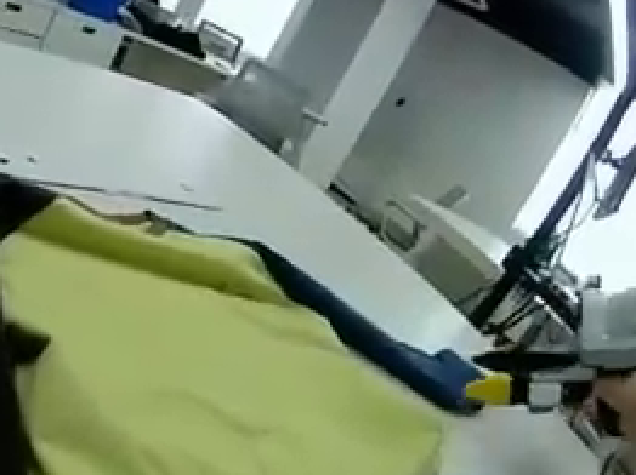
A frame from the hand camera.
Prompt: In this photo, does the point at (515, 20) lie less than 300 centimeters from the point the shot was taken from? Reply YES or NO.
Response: NO.

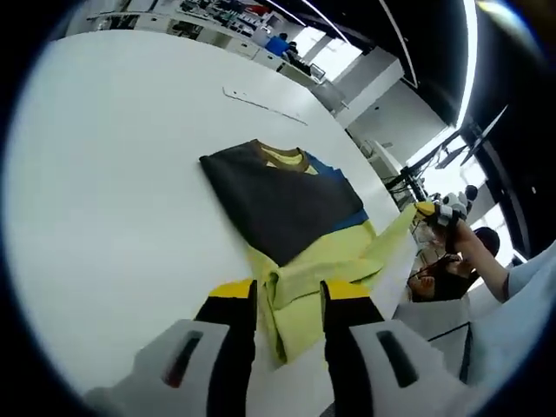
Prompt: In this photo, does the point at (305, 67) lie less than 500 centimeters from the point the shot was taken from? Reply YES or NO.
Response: YES.

